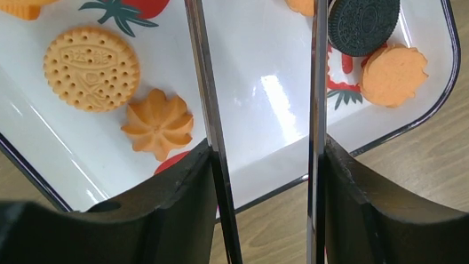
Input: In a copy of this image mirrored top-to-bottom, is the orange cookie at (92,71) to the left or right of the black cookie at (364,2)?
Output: left
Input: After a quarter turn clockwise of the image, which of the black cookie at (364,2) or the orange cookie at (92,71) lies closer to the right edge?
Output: the black cookie
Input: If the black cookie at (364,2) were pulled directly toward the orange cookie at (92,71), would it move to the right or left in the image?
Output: left
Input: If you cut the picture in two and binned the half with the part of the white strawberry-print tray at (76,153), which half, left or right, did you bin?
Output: left
